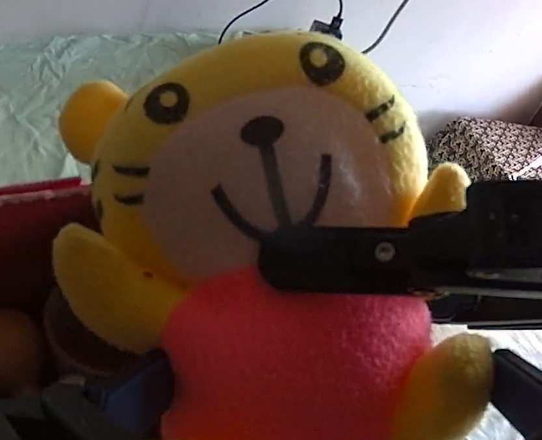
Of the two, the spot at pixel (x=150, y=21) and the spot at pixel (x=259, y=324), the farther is the spot at pixel (x=150, y=21).
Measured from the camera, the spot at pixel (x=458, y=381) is 0.108 meters away.
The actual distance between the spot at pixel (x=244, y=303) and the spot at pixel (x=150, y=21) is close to 0.611 meters.
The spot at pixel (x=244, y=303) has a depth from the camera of 0.132 meters.
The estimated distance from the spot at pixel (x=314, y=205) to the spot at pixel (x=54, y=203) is 0.169 meters.
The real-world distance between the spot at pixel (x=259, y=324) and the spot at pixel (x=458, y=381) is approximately 0.054 meters.
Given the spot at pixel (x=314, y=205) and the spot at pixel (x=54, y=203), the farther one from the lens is the spot at pixel (x=54, y=203).
